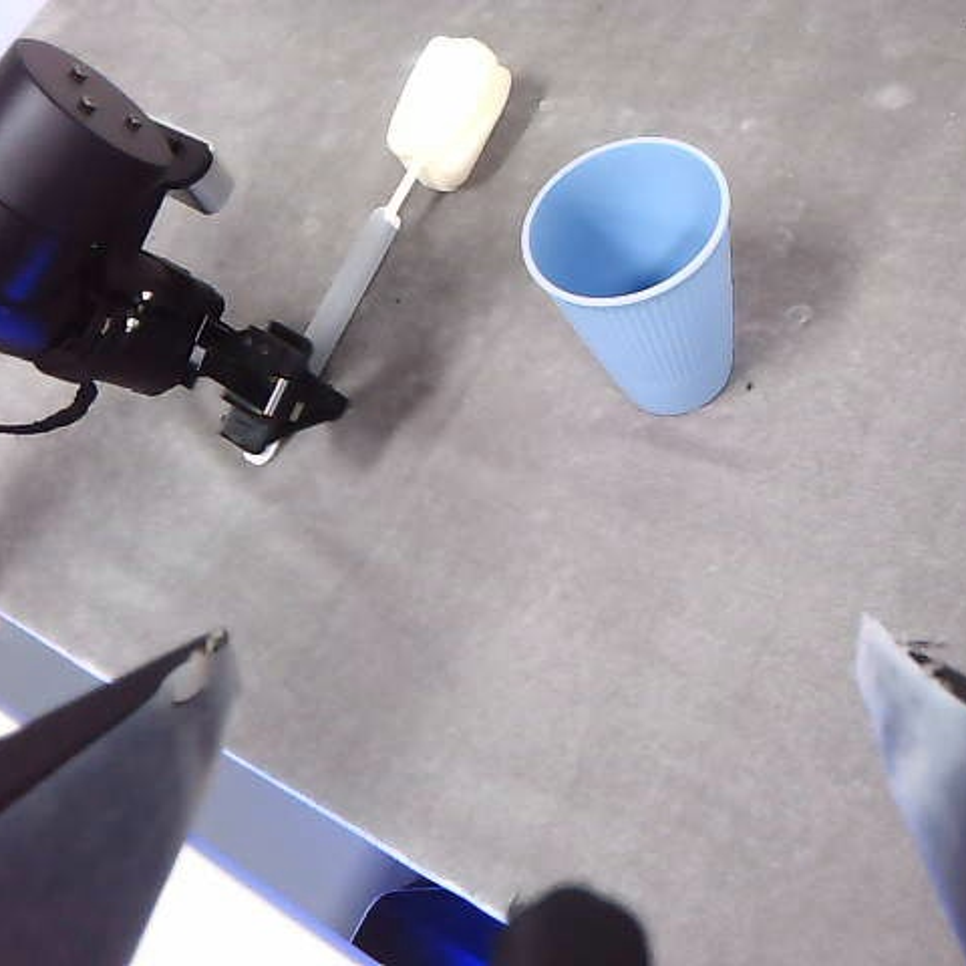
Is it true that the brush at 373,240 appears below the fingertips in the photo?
No.
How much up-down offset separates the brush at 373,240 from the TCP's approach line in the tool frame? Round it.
Up by 1 cm.
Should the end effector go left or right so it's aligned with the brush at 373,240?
Left.
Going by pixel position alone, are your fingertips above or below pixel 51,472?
Below.
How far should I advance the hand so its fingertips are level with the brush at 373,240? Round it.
43 cm.
